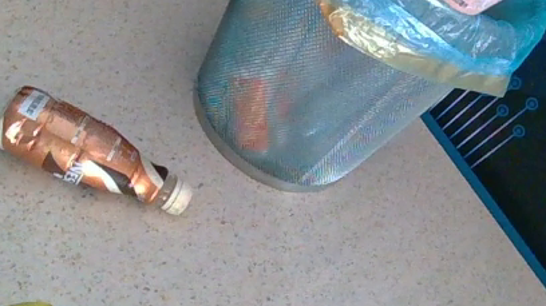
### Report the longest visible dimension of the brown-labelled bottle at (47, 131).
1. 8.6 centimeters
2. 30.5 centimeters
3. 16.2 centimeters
3

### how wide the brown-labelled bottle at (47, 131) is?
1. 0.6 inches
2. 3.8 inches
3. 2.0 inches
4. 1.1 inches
3

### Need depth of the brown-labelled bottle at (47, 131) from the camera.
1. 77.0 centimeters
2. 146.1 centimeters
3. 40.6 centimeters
3

